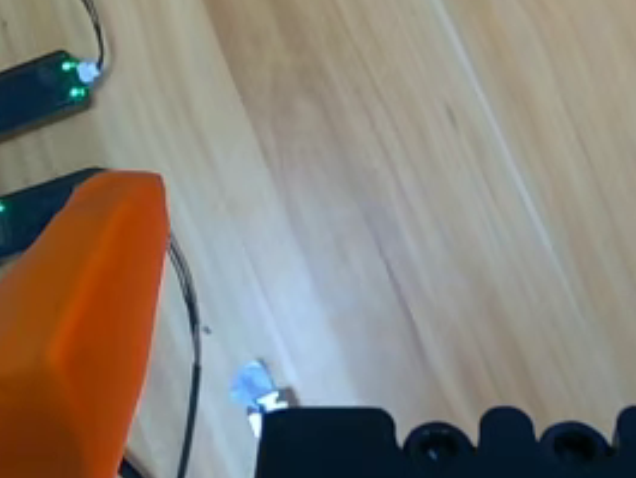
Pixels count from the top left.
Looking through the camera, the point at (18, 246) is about 38 centimeters away.
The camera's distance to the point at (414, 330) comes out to 37 centimeters.
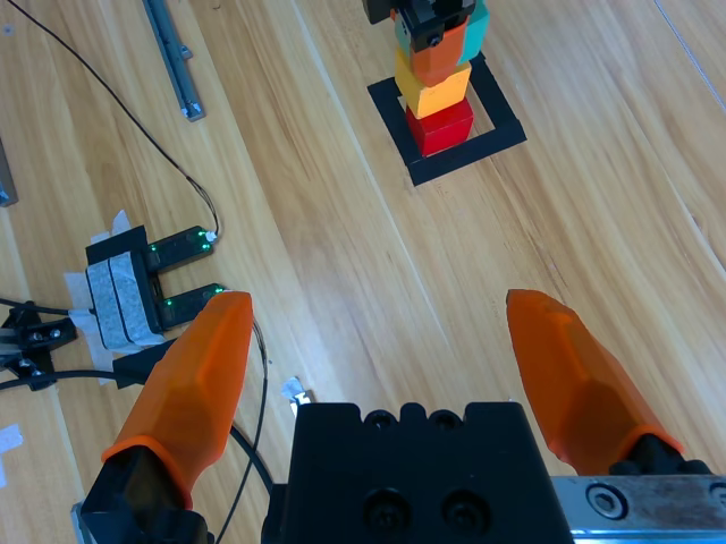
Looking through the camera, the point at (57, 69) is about 42 centimeters away.
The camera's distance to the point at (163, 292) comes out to 37 centimeters.
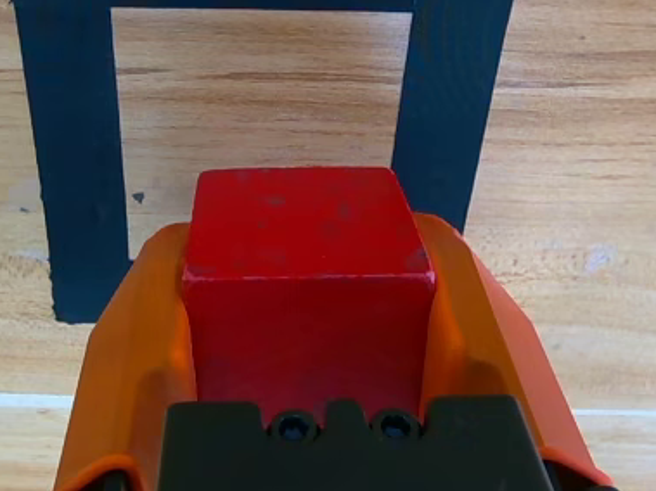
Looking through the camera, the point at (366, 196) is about 13 centimeters away.
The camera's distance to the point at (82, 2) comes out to 13 centimeters.
